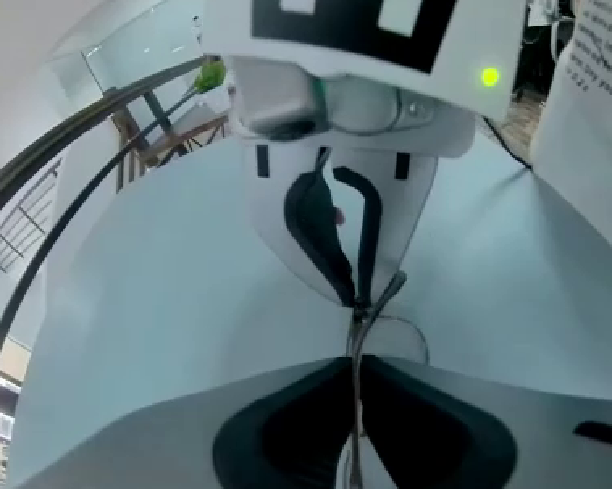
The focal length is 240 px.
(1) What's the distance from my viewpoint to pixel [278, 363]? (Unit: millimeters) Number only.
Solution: 171
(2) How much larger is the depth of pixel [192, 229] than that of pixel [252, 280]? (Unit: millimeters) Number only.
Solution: 99
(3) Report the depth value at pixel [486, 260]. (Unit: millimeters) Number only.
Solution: 159
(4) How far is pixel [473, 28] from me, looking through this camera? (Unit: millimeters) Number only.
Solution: 47
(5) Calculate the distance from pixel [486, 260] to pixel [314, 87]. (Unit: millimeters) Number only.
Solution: 177
